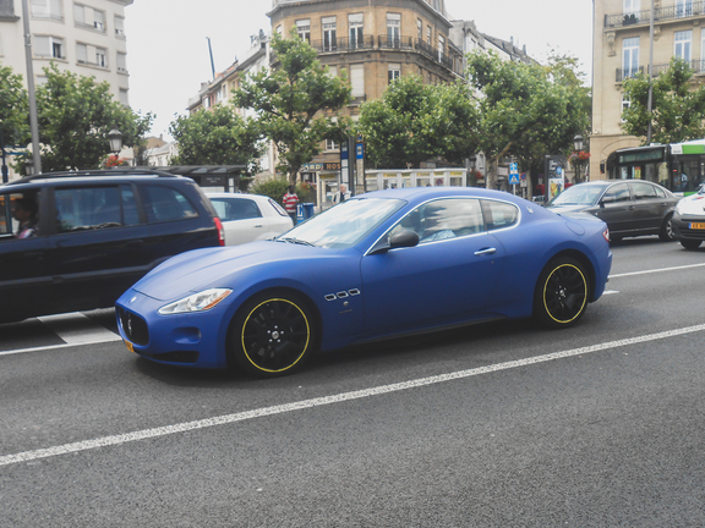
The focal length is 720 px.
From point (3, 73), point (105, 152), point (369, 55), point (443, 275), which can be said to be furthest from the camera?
point (369, 55)

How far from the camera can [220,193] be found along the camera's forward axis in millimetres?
11977

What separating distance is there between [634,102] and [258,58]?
34408mm

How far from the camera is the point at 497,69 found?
144ft

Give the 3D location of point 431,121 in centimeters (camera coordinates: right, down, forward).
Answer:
(478, -864, 4364)

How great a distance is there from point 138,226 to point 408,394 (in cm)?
400

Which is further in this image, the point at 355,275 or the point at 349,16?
the point at 349,16

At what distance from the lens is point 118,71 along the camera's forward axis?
5500 centimetres

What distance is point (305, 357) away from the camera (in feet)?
17.5

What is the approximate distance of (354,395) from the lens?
480 centimetres

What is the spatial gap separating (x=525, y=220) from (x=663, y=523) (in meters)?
3.85

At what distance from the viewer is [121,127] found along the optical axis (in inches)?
1594

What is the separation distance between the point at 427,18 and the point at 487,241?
52.6 meters

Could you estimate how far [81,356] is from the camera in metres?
6.20

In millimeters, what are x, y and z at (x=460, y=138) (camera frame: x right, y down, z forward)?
(6657, -7708, 44273)

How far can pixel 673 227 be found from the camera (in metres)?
14.2

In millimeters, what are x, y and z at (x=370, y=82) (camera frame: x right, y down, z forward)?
(1260, -12887, 51067)

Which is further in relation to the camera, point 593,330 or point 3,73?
point 3,73

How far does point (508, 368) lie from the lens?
5.42 metres

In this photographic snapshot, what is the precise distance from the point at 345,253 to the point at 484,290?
1321mm

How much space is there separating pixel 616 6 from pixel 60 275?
164 ft

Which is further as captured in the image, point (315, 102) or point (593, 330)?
point (315, 102)

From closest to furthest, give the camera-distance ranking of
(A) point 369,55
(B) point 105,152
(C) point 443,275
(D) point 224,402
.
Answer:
(D) point 224,402 < (C) point 443,275 < (B) point 105,152 < (A) point 369,55
